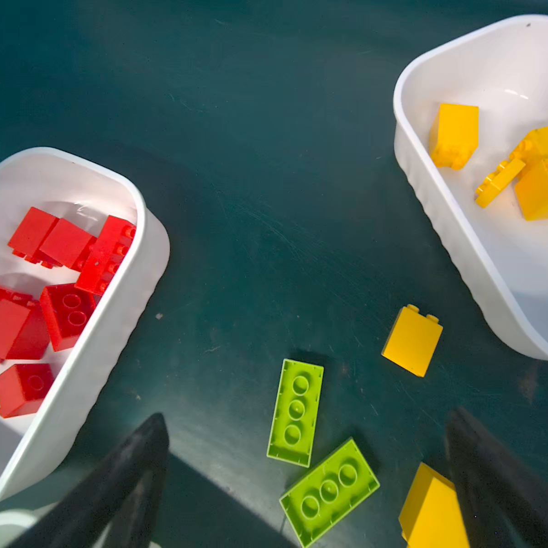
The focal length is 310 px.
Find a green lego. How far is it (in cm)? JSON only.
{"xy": [339, 484], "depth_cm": 21.6}
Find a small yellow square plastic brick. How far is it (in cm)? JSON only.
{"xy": [414, 334], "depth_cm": 23.4}
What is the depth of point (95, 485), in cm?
6.4
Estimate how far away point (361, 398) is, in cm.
23.8
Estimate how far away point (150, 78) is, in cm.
36.1
